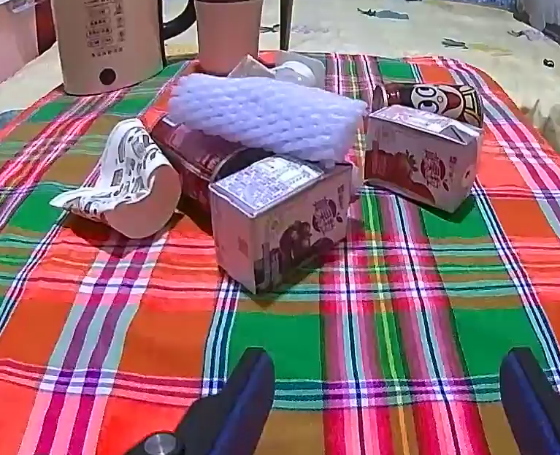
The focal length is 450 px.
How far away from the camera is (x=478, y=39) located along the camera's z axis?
42.03 inches

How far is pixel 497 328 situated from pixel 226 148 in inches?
7.06

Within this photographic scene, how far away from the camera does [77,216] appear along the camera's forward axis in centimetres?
29.6

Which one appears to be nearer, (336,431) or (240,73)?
(336,431)

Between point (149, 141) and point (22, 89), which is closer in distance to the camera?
point (149, 141)

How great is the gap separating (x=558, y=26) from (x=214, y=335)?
1504 mm

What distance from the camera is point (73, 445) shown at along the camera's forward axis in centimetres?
16.3

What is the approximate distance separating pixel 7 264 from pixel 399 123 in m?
0.273

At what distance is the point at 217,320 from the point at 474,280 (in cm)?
14.0

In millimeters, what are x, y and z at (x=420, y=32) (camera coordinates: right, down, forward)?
(349, -522, 1075)

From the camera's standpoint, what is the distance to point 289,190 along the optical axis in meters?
0.215

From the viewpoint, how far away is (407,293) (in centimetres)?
22.6

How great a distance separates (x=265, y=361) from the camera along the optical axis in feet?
0.363

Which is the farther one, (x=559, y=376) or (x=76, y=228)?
(x=76, y=228)

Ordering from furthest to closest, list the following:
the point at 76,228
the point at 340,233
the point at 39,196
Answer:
the point at 39,196
the point at 76,228
the point at 340,233

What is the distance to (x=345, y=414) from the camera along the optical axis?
0.565ft

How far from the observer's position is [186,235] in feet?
0.898

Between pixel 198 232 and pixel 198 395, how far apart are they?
0.115m

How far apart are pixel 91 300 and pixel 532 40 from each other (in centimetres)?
141.7

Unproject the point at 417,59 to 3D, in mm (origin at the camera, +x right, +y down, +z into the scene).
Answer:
(189, -244, 596)

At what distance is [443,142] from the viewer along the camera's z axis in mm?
261

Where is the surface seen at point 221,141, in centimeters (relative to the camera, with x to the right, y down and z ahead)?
(-3.6, -5.1, 26.6)

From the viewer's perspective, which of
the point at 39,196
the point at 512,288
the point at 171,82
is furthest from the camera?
the point at 171,82
